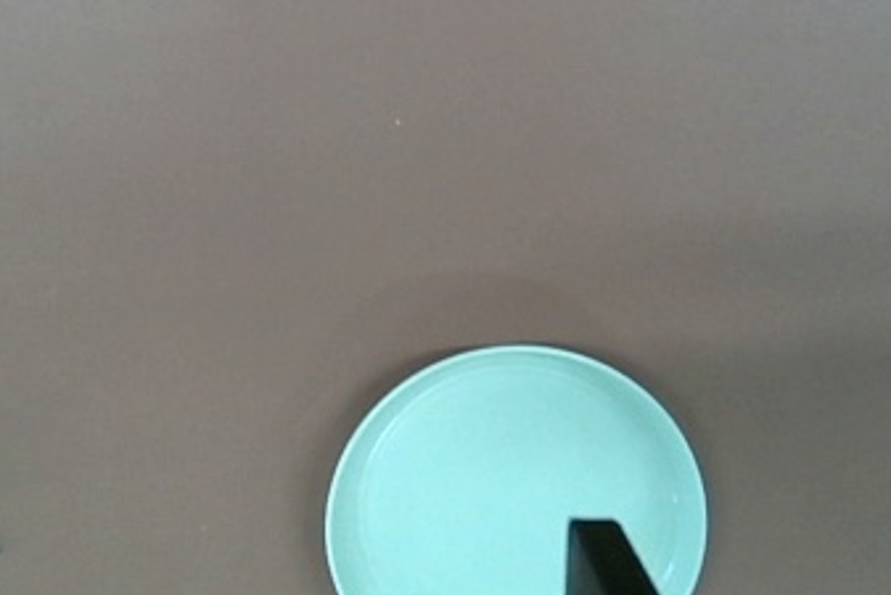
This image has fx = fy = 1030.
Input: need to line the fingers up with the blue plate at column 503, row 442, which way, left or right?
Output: Right.
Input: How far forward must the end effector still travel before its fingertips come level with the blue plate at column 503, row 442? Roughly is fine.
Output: About 37 centimetres.
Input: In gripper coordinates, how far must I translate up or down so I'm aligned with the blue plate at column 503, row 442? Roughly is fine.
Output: Down by 13 centimetres.
